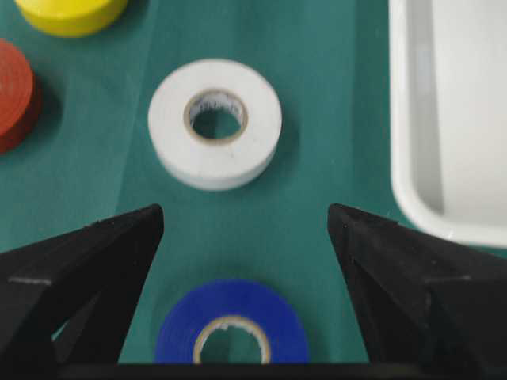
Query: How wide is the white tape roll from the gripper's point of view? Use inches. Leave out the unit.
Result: 2.9
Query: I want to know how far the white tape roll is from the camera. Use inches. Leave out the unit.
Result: 11.1
